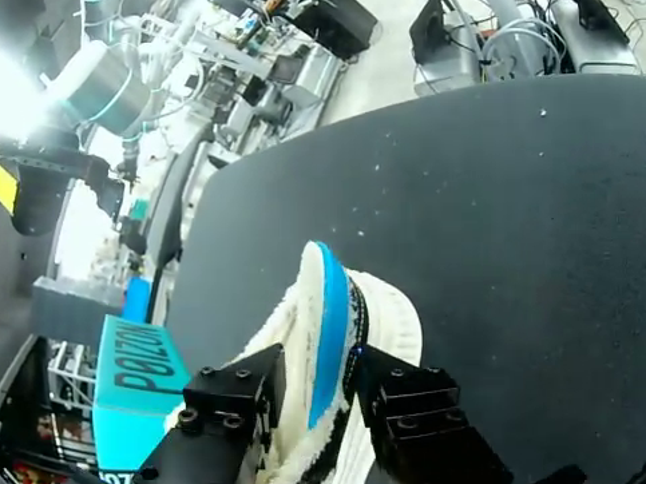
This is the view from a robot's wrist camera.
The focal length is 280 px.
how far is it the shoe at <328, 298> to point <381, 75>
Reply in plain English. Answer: I'd say 177.2 cm.
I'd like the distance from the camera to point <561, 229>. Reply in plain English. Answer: Looks like 9.8 cm.
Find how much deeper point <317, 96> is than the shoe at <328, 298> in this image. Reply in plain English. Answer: 162.7 cm.
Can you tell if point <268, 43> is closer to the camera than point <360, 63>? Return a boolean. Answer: false
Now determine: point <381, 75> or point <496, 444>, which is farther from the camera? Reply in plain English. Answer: That's point <381, 75>.
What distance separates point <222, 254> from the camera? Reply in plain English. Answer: The depth is 40.0 cm.
